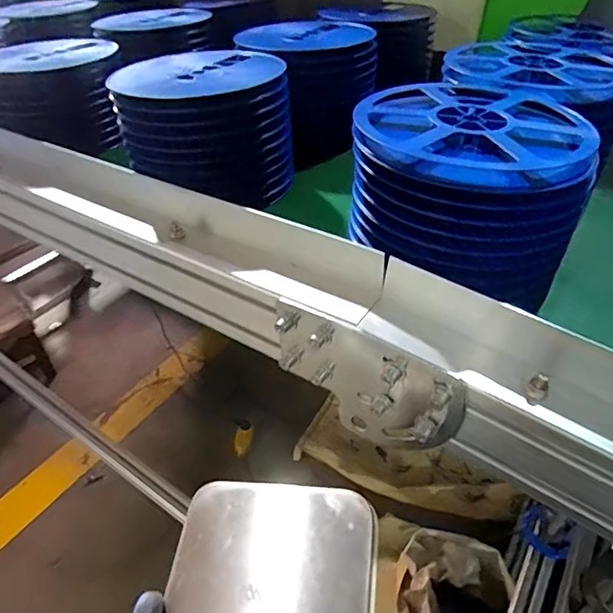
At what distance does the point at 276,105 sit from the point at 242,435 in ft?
4.477

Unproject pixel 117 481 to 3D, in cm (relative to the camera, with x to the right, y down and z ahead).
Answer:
(-58.7, 54.5, 153.4)

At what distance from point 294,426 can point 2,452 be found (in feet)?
3.039

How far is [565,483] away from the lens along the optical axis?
1.233 feet

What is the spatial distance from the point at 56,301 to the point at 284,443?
1237 millimetres

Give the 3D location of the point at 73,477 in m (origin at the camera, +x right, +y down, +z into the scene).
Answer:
(-0.735, 0.540, 1.560)

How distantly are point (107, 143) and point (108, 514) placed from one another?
1.214 meters

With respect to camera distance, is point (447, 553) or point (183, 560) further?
point (447, 553)

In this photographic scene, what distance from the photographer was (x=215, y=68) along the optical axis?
1.682ft

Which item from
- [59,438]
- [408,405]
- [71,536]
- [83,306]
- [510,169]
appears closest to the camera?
[510,169]

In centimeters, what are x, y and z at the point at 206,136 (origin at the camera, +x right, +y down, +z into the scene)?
(-9.4, -15.9, 46.2)

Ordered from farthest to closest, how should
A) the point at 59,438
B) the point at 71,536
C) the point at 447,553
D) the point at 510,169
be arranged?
the point at 59,438 → the point at 71,536 → the point at 447,553 → the point at 510,169

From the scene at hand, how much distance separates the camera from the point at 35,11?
84.7cm

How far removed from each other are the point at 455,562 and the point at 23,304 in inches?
64.66

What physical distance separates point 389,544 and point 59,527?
95.9 cm

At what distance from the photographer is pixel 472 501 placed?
144.9 cm

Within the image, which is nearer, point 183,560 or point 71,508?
point 183,560

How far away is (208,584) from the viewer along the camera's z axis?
1.150 ft

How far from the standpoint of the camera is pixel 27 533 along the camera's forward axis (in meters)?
1.423

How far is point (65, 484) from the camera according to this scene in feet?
5.106

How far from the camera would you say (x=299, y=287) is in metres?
0.389

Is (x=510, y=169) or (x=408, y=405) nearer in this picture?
(x=510, y=169)

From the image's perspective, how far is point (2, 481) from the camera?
1.537 m
